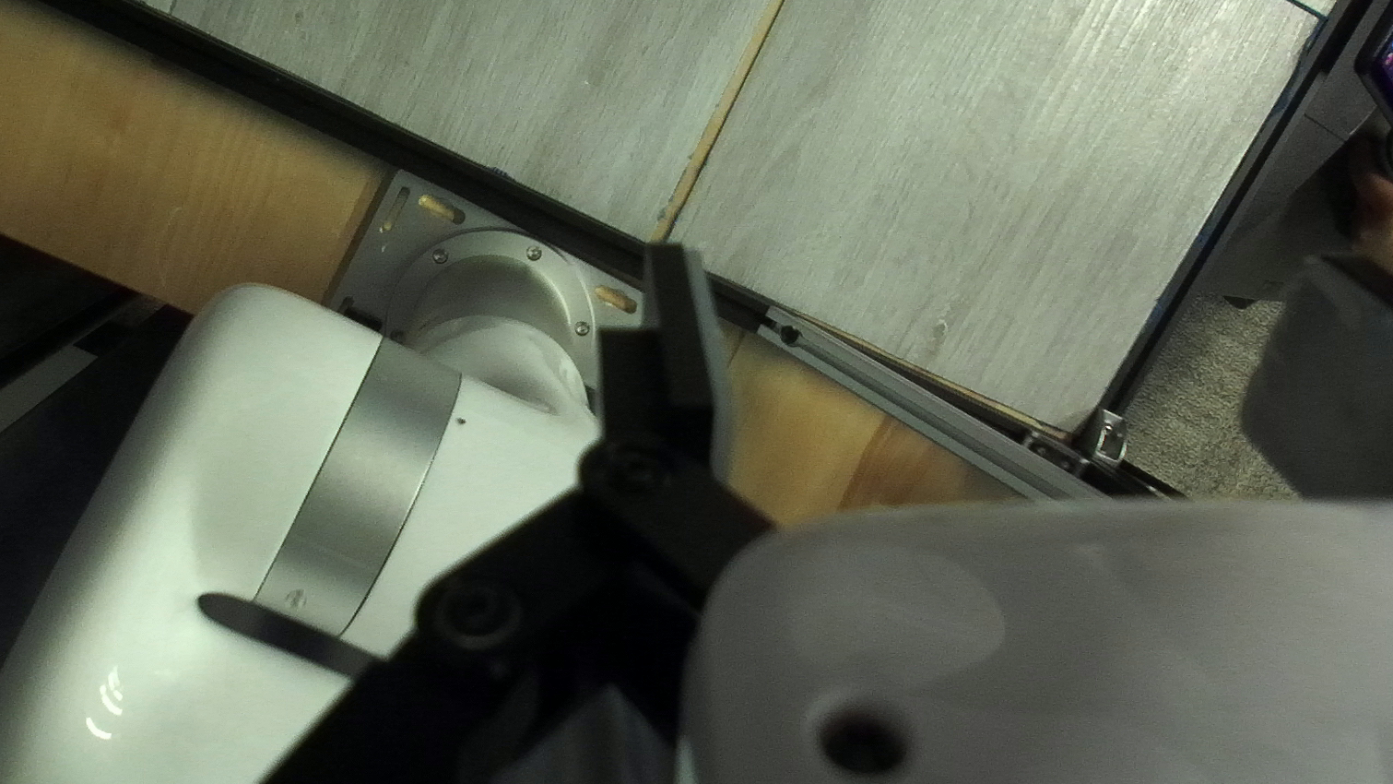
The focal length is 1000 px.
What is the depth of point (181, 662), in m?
0.300
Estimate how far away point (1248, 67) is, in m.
0.602
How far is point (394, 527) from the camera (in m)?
0.318
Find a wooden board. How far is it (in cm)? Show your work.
Pixel: (999, 112)
Endpoints: (779, 14), (1193, 240)
Span in the image = sqrt((1193 - 779)^2 + (240 - 14)^2) = 472 px
Real span: about 30.2 cm
Distance from the camera = focal length * real span / span in the image = 1000 * 30.2 / 472 = 64.0 cm
